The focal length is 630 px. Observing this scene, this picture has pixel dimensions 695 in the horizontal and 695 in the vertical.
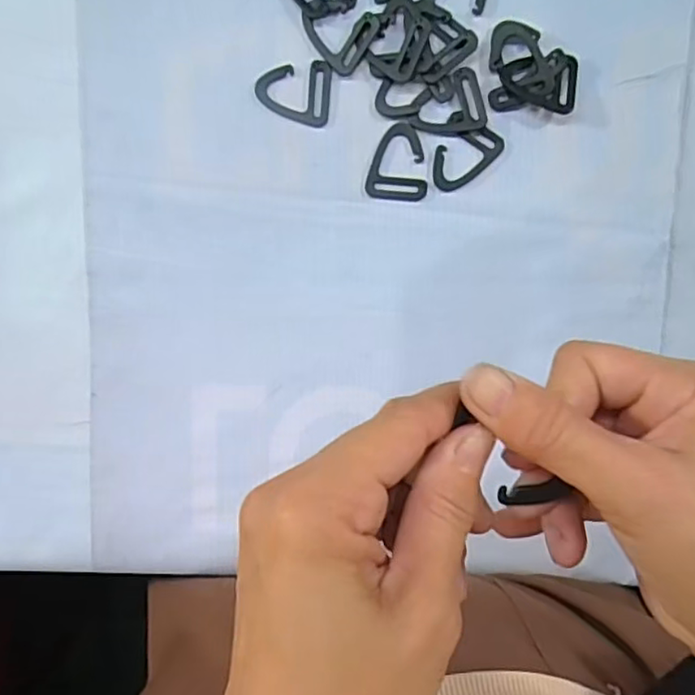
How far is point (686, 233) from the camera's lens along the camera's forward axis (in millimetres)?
375

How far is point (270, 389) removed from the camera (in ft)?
1.283

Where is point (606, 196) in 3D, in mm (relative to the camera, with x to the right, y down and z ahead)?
(154, -90, 373)

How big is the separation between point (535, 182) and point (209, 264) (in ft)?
0.670

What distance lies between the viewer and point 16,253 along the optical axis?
390 millimetres

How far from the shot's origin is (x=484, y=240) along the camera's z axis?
14.94 inches

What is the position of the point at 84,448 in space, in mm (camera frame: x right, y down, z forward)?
(-169, 65, 401)

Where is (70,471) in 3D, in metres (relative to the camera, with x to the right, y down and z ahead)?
(-0.180, 0.080, 0.406)

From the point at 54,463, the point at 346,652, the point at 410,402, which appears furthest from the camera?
the point at 54,463

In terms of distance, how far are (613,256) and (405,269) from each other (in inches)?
4.93

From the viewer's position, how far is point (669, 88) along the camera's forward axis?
0.364 meters

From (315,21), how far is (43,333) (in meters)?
0.251

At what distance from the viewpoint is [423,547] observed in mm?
174

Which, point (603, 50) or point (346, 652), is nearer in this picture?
point (346, 652)

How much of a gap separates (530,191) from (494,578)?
22.8 centimetres

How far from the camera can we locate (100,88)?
1.238 ft

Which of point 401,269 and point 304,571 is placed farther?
point 401,269

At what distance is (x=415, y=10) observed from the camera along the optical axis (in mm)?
361

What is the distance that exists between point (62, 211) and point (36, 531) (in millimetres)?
207

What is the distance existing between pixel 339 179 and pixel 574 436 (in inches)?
9.78

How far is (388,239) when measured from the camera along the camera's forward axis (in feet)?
1.245

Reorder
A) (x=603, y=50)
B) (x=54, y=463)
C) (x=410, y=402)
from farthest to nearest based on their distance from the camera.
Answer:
(x=54, y=463) → (x=603, y=50) → (x=410, y=402)
